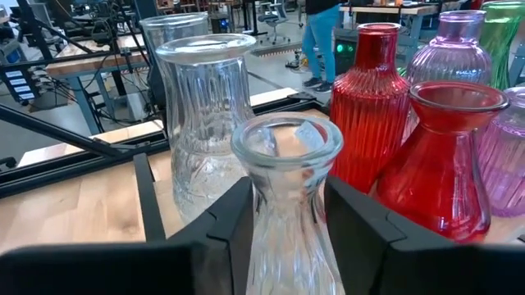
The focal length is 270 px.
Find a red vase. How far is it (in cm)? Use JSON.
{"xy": [369, 109], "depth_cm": 18.9}
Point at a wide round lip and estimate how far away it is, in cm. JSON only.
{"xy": [431, 84], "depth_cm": 14.8}
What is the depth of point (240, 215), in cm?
7.2
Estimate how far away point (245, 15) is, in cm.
556.7
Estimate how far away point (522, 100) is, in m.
0.177
